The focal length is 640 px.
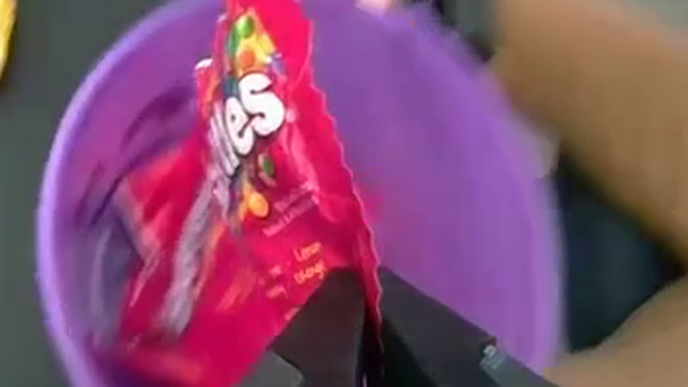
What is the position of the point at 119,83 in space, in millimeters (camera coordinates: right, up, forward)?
(-60, 29, 167)

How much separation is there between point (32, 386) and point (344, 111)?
0.153 meters

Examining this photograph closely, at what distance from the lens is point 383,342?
0.084 meters

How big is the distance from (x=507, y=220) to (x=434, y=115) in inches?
1.62

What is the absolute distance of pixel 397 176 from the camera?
23.5 cm

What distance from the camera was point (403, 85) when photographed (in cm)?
21.2

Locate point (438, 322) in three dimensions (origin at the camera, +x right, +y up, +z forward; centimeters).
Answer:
(1.2, -1.6, 8.3)

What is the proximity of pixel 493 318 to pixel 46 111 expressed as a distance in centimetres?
19.3

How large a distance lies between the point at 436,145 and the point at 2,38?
17.6 centimetres

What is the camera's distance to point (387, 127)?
0.226 metres

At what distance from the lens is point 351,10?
0.634 ft

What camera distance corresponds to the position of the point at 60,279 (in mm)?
143

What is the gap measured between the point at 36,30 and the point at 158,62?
0.121 meters

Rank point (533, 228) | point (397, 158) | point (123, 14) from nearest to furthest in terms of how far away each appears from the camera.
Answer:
1. point (533, 228)
2. point (397, 158)
3. point (123, 14)

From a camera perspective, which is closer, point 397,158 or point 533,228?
point 533,228

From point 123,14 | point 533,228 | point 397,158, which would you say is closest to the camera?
point 533,228

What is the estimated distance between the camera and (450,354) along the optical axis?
73 millimetres

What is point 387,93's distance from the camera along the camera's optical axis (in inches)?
8.54

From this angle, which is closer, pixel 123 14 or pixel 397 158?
pixel 397 158

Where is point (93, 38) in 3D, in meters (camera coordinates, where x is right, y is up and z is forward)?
(-0.111, 0.069, 0.275)

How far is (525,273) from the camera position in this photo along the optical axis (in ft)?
0.650
